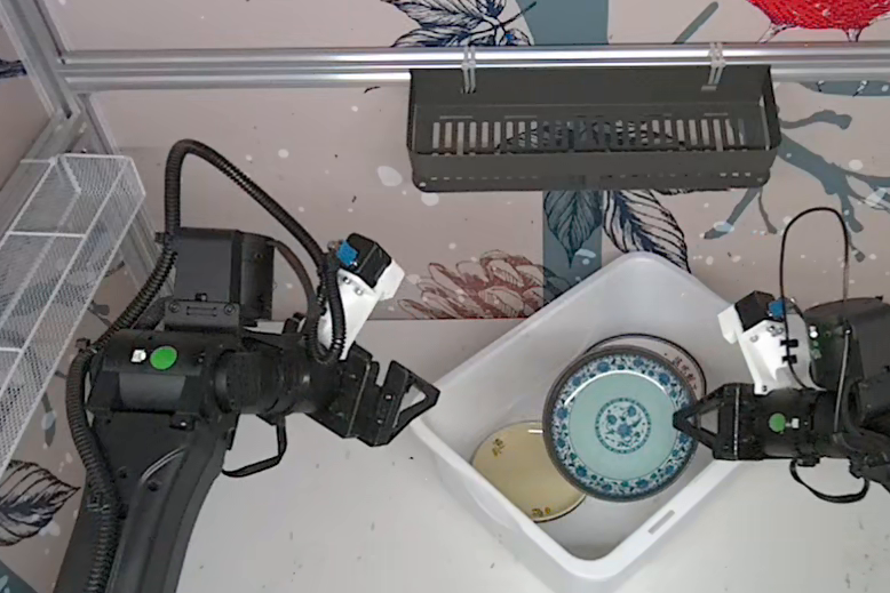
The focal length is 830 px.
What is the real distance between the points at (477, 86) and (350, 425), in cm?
48.8
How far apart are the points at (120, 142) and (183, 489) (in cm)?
68.6
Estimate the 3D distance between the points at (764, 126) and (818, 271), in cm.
34.8
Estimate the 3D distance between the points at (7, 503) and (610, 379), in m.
0.655
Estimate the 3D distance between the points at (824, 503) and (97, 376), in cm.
54.7
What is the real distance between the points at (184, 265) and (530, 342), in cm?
53.9
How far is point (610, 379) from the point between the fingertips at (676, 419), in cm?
7.5
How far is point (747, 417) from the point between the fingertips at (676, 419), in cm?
10.4
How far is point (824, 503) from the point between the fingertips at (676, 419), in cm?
16.4
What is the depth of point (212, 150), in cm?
60.5
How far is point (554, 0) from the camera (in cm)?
92.8
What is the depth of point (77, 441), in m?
0.462
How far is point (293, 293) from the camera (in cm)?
123.8
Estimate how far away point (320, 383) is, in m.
0.624
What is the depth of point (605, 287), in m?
1.089
